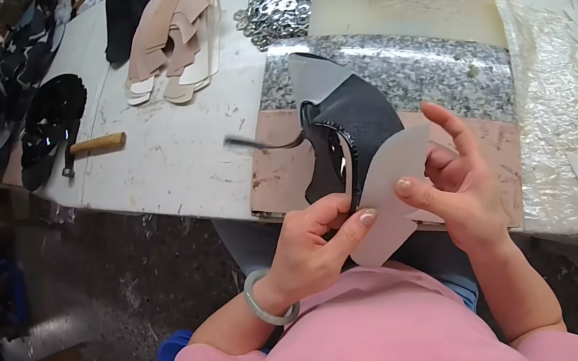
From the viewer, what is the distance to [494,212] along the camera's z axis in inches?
8.18

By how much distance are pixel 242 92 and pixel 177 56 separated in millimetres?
172

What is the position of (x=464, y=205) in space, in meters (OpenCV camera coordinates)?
(0.139, 0.018, 0.210)

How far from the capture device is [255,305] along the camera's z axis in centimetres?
28.7

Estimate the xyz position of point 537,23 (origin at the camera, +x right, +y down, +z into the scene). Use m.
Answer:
(0.411, -0.301, 0.344)

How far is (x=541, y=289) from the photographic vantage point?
233 mm

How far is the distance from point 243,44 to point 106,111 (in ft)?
1.189

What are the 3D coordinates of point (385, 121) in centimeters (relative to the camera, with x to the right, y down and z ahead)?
(8.0, -5.1, 24.3)

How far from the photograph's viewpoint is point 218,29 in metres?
0.518

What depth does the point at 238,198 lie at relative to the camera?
46.7 cm

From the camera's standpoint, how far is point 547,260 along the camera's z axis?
855 millimetres

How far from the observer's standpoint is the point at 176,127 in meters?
0.517

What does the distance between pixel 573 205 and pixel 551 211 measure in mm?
48

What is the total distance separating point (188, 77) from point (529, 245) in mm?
1269

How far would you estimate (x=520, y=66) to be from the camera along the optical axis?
1.097ft

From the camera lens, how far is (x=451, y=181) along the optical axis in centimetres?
25.0
